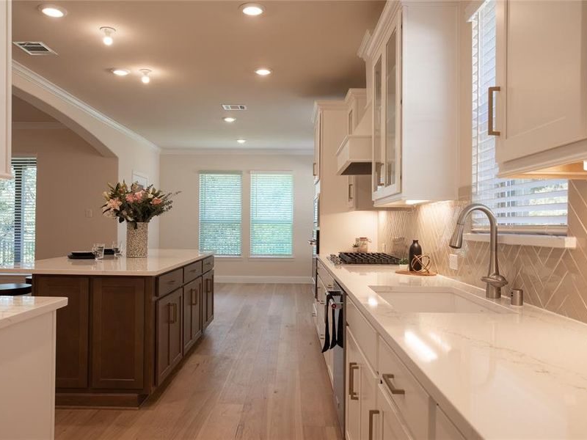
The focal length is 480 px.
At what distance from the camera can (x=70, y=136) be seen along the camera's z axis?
700cm

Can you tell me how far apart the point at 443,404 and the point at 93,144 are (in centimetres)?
644

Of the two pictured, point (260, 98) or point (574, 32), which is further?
point (260, 98)

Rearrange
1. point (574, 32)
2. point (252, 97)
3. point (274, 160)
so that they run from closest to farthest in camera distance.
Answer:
point (574, 32) → point (252, 97) → point (274, 160)

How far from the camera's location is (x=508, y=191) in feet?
6.58

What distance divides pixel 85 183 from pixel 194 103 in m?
2.40

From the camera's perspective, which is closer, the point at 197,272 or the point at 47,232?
the point at 197,272

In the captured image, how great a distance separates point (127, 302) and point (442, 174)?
204cm

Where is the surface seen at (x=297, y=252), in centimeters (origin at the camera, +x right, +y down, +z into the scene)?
(7, 61, 913)

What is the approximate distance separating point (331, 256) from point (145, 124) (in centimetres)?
400

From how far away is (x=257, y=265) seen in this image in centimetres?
917

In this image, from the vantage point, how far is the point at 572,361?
1.08 m

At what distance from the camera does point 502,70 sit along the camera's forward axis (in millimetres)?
1409

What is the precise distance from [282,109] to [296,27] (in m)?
2.45

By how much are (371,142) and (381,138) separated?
0.28 m

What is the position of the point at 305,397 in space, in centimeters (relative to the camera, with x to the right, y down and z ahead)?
(8, 120, 329)

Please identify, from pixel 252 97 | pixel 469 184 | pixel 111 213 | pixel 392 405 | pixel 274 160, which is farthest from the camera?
pixel 274 160

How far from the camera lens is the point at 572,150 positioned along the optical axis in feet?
3.51

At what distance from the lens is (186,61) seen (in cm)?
429

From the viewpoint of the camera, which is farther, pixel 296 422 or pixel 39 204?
pixel 39 204

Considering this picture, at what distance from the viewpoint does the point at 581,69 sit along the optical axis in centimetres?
104

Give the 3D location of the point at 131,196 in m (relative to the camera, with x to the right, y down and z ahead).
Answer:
(-1.33, -0.19, 3.94)

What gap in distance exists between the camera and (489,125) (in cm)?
144
